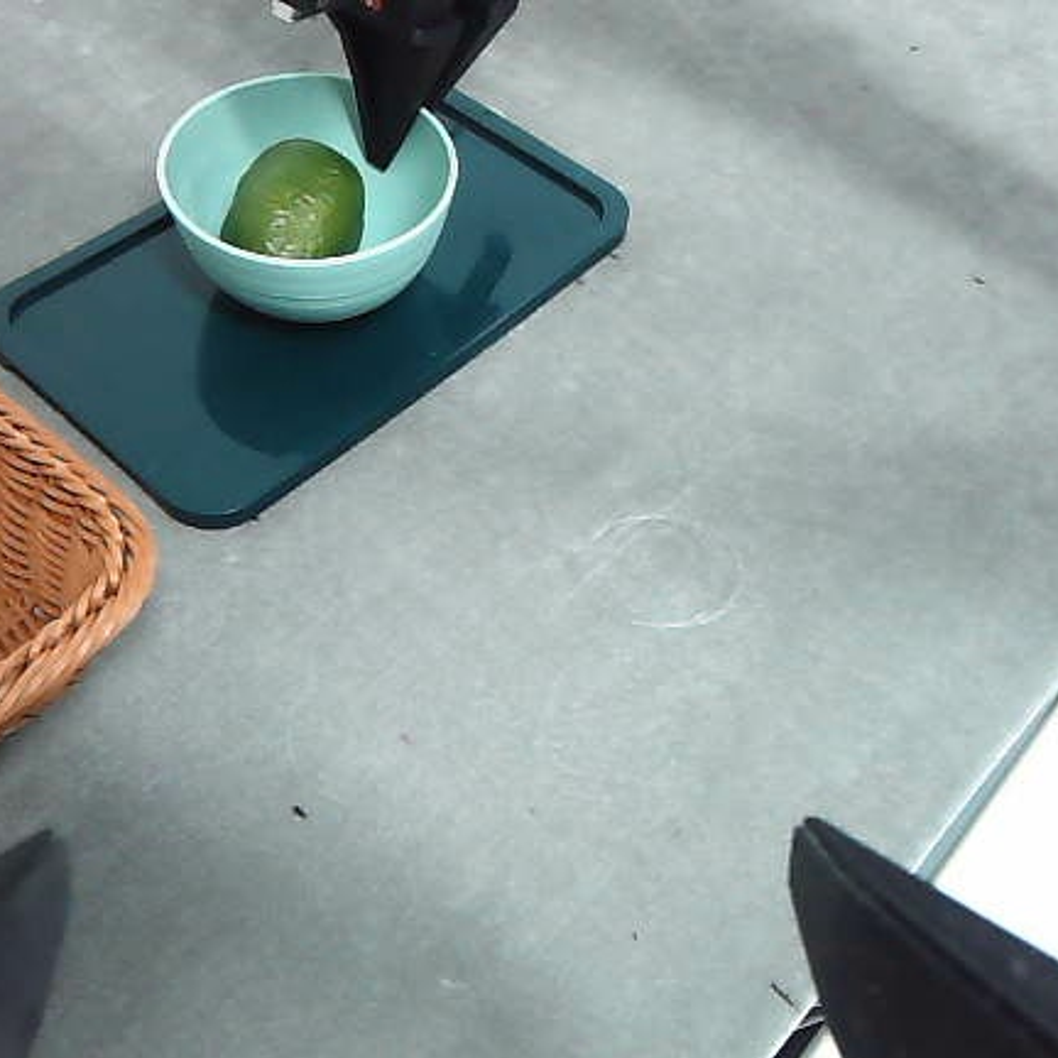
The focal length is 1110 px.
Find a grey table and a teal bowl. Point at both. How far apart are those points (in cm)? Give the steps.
Grey table: at (662, 444), depth ≈ 45.1 cm
Teal bowl: at (412, 204), depth ≈ 47.7 cm
Offset in the image plane ≈ 14.7 cm
Depth offset = 47.7 - 45.1 = 2.6 cm
Distance = √(offset in the image plane² + depth offset²) = √(14.7² + 2.6²) = 14.9 cm
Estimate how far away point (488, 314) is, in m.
0.48
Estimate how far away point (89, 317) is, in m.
0.48
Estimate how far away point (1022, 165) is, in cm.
55.7
